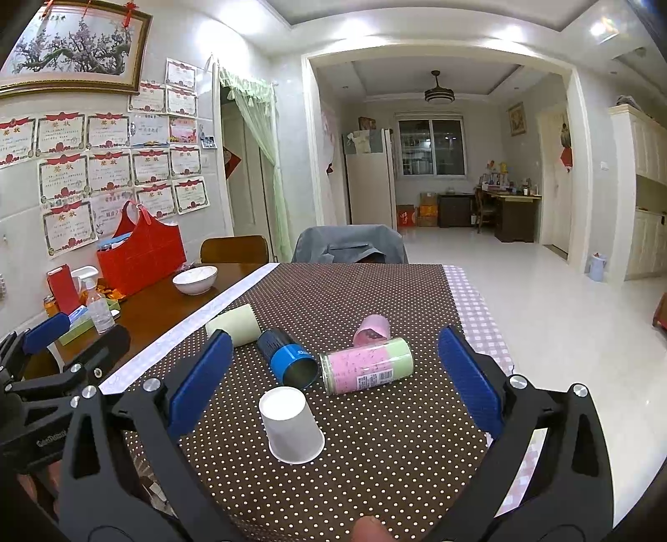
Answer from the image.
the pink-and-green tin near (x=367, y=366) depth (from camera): 33.3cm.
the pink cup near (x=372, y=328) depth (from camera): 41.7cm.
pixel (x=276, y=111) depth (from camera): 230.9cm.
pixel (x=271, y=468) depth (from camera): 22.5cm.
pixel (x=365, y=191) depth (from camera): 389.8cm.
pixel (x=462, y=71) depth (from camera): 269.8cm.
